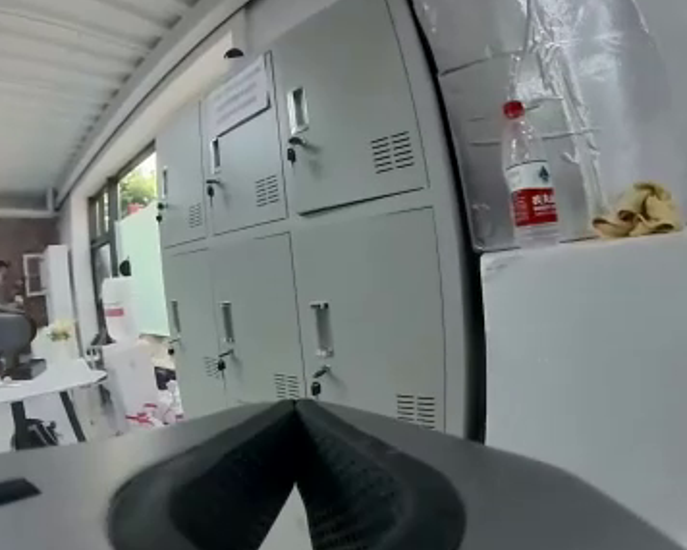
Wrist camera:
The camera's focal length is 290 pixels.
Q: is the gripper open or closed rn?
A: The fingertips are touching, so it looks closed.
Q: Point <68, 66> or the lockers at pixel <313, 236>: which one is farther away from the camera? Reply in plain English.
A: Point <68, 66> is further away.
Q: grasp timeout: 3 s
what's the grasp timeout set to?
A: 3 s
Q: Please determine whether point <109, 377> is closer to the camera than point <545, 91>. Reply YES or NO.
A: NO
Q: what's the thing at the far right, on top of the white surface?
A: a crumpled yellowish cloth
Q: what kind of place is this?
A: It looks like an indoor workspace or office with metal storage along the wall.
